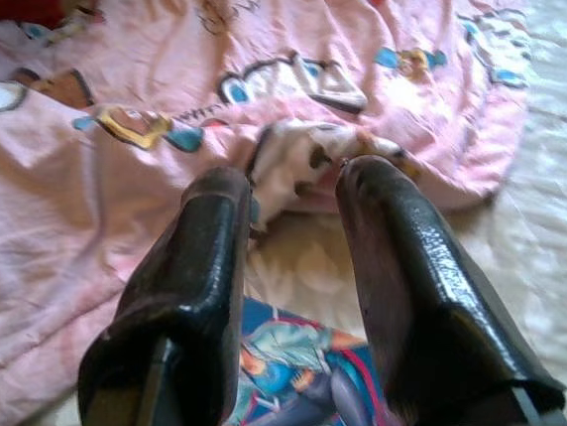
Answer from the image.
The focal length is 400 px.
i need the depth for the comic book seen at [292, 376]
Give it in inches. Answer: 11.9 inches
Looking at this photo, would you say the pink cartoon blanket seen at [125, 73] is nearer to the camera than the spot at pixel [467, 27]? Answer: Yes
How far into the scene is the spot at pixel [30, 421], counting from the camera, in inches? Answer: 11.3 inches
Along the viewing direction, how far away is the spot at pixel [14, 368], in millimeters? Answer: 290 millimeters
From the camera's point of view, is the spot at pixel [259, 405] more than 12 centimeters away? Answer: Yes
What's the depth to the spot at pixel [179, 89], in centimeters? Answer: 47.9 centimeters
